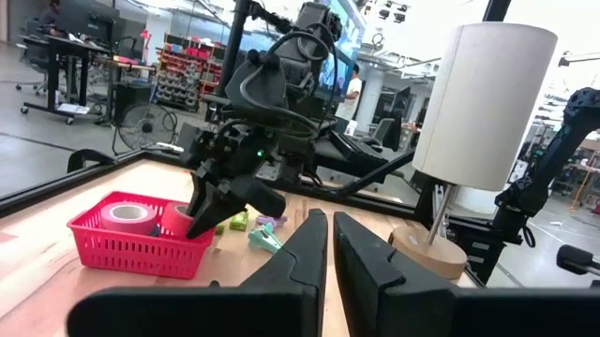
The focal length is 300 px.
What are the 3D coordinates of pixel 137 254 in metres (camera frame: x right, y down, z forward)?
(-0.195, 0.098, 0.355)

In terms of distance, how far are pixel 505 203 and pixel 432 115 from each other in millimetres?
456

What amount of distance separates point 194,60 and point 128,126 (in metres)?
1.21

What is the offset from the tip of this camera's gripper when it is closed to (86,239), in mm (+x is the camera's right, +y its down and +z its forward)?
(-257, 59, 234)

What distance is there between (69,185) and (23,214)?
9.7 centimetres

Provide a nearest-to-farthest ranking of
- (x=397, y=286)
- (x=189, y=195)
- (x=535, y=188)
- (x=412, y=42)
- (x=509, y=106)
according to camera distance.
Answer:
(x=397, y=286), (x=509, y=106), (x=189, y=195), (x=535, y=188), (x=412, y=42)

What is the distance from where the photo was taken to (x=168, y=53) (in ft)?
12.16

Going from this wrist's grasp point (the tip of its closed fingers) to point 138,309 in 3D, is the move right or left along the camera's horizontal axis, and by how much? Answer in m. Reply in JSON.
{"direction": "left", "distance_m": 0.030}

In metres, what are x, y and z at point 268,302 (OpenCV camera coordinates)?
(-0.004, 0.015, 0.036)

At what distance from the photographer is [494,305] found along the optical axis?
0.04 metres

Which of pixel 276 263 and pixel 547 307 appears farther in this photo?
pixel 276 263

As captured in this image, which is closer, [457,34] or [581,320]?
[581,320]

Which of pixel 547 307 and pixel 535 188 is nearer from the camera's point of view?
pixel 547 307

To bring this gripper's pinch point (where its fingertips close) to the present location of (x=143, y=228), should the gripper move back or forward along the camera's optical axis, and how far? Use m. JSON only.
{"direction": "forward", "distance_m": 0.277}

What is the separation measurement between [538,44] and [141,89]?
3.63 metres

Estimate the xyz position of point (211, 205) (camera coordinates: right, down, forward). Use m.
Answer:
(-0.108, 0.041, 0.361)

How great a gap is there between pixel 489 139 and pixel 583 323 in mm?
488

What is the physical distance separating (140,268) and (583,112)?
2.993 ft

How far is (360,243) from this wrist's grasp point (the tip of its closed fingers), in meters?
0.03

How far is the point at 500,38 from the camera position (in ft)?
1.35

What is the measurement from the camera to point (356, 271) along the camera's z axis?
76mm

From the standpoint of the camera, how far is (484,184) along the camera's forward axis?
0.46 metres

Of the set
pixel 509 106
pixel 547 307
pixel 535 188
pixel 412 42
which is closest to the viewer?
pixel 547 307

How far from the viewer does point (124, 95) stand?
127.45 inches

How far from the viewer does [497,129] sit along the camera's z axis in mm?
446

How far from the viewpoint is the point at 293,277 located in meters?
0.06

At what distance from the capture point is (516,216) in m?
0.78
